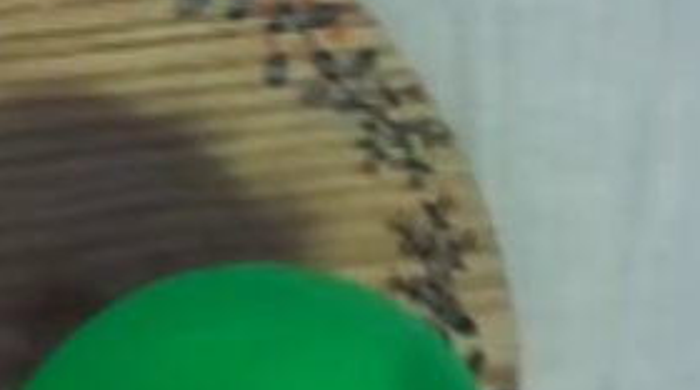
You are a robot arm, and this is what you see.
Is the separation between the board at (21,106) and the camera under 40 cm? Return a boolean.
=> true
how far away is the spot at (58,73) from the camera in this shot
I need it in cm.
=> 19.7 cm
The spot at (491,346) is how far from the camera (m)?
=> 0.247 m
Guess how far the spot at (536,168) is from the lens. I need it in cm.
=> 26.2 cm
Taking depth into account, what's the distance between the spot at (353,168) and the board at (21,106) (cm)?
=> 7.6 cm
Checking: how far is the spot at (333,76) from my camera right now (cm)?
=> 21.7 cm
